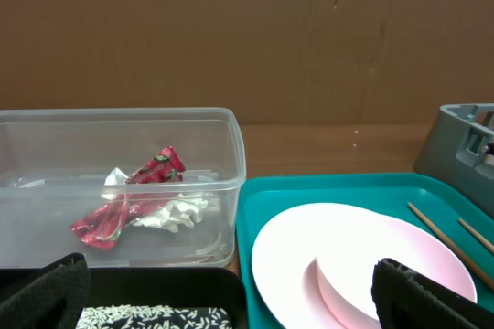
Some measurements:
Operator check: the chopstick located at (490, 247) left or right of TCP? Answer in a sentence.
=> Relative to the end effector, the chopstick located at (490, 247) falls on the right.
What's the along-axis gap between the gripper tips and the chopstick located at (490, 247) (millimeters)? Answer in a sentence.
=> The gripper's remaining advance to be level with the chopstick located at (490, 247) is 180 millimeters.
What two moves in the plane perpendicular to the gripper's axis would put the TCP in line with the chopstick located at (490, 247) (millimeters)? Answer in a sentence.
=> The sideways and vertical offset from the gripper's axis to the chopstick located at (490, 247) is 283 millimeters to the right and 150 millimeters down.
